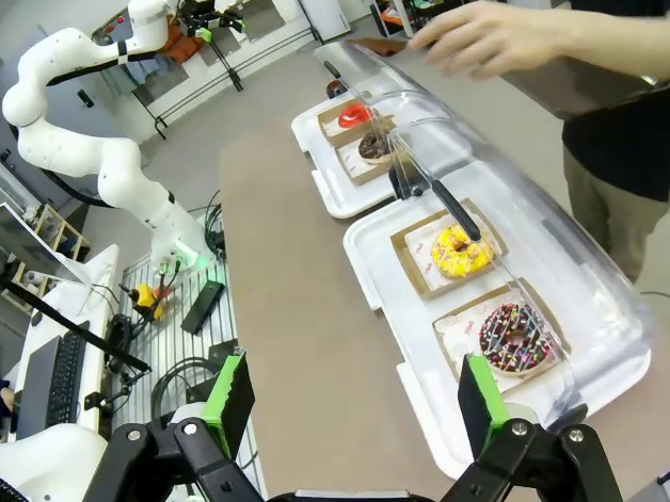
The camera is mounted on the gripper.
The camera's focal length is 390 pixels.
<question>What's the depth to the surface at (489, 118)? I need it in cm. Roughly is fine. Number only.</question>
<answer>206</answer>
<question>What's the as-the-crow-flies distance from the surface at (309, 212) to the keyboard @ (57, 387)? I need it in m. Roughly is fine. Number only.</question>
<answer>0.93</answer>
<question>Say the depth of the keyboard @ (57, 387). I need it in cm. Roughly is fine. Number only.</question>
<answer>90</answer>
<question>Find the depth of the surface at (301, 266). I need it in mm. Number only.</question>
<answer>705</answer>
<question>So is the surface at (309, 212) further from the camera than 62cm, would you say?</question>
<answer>yep</answer>
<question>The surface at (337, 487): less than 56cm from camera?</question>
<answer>yep</answer>
